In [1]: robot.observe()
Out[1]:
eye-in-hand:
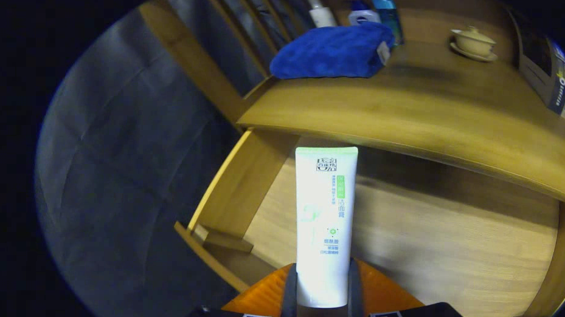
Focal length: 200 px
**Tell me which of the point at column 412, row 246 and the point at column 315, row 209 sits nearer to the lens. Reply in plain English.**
Pretty sure it's the point at column 315, row 209.

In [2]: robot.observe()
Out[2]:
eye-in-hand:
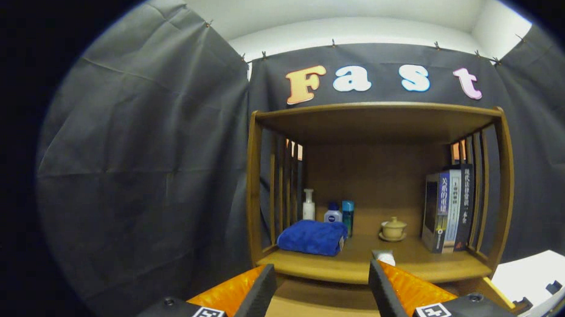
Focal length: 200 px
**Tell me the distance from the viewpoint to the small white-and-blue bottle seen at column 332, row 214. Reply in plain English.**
0.664 m from the camera.

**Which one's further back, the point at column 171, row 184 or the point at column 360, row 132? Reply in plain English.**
The point at column 171, row 184.

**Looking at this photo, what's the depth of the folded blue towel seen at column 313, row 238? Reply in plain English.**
0.473 m.

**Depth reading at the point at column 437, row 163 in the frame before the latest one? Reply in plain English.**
The depth is 0.219 m.

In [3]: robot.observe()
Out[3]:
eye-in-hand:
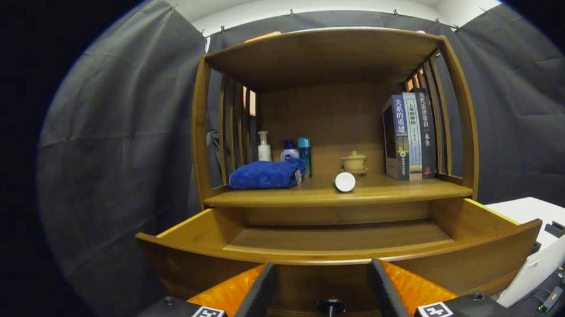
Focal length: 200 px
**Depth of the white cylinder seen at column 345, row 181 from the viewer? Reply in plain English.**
Around 0.381 m.

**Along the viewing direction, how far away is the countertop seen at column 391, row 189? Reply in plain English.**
About 0.355 m from the camera.

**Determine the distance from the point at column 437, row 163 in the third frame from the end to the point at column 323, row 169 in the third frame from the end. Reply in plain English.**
Somewhere around 0.213 m.

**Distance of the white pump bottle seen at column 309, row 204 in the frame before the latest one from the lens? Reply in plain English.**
I'd estimate 0.702 m.

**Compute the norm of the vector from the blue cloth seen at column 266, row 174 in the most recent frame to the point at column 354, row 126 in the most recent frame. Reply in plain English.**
The distance is about 0.404 m.

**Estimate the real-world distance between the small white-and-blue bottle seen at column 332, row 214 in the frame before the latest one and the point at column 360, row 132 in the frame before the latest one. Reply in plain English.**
I get 0.343 m.

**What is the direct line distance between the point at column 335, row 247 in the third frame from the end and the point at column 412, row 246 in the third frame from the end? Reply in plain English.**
It's about 0.164 m.

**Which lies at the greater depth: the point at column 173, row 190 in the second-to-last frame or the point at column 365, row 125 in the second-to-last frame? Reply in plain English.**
I'd go with the point at column 173, row 190 in the second-to-last frame.

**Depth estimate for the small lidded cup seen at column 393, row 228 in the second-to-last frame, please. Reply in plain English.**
About 0.537 m.

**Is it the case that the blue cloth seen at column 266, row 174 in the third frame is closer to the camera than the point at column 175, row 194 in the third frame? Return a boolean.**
True

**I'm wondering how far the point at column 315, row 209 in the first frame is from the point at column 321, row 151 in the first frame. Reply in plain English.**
Roughly 0.042 m.

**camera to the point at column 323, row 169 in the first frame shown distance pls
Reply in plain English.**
Approximately 0.122 m.

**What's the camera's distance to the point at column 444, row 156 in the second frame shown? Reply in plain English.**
Around 0.562 m.

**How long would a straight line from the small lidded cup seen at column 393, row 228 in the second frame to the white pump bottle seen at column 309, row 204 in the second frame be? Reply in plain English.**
That's roughly 0.315 m.

